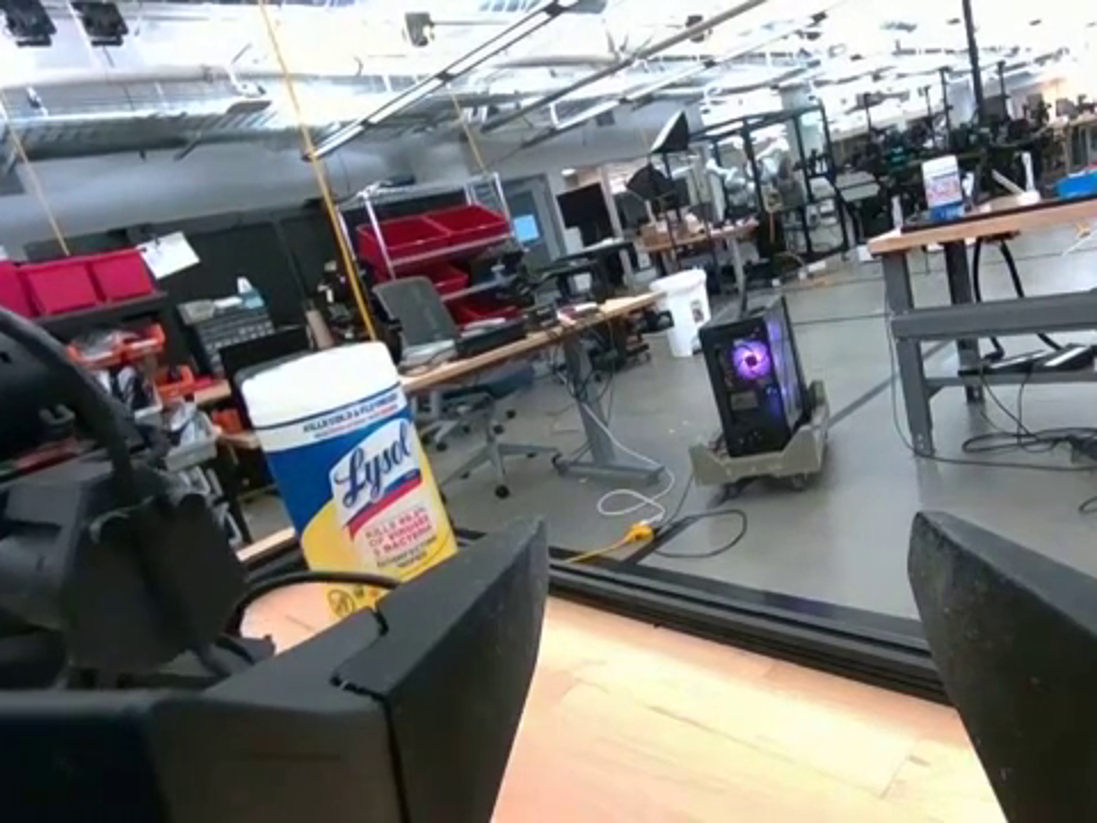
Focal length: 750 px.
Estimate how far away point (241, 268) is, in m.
4.29
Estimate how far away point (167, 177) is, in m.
4.31
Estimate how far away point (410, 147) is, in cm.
475.4
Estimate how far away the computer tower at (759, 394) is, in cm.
263.3
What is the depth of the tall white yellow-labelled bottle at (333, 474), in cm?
50.0
